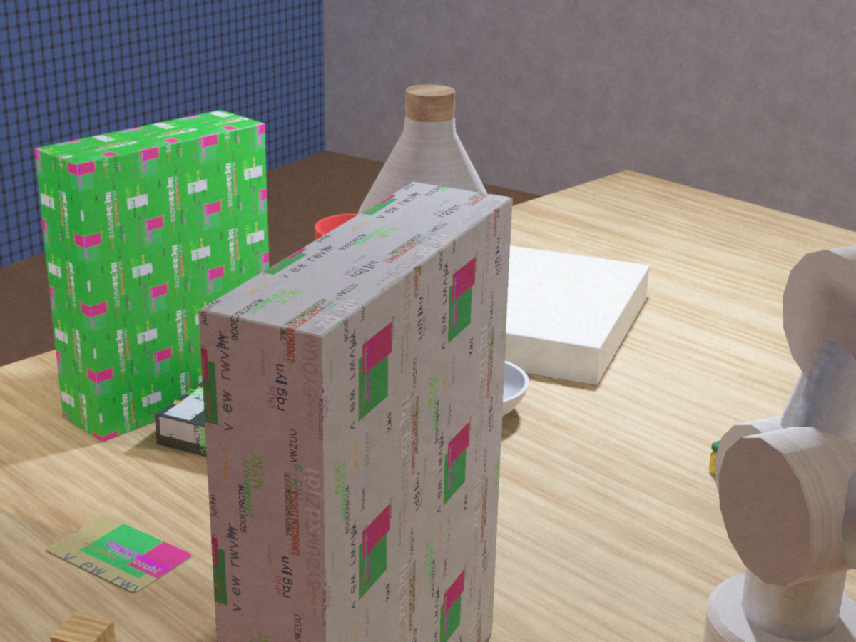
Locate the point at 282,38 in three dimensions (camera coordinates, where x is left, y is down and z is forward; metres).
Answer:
(0.524, -1.018, 4.683)

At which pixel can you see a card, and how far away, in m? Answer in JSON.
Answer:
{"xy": [119, 553], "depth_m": 0.874}

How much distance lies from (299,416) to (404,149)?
29.0 centimetres

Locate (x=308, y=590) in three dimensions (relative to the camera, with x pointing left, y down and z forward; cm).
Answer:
(5.3, 11.9, 57.5)

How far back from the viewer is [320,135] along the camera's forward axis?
500.9 cm

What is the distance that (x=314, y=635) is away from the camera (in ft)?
1.913

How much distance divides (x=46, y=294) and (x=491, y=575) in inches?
121.78

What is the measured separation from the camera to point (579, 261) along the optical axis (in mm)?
1301

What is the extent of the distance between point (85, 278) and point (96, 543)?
201mm

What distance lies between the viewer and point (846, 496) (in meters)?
0.596

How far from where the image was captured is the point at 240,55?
4.511m

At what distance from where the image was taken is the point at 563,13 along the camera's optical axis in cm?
430.4

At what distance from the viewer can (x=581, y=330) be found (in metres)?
1.143

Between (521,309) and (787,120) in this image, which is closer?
(521,309)

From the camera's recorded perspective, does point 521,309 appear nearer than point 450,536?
No

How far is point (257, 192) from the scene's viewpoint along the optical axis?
105.6 cm

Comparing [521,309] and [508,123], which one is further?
[508,123]

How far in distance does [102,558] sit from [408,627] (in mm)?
287
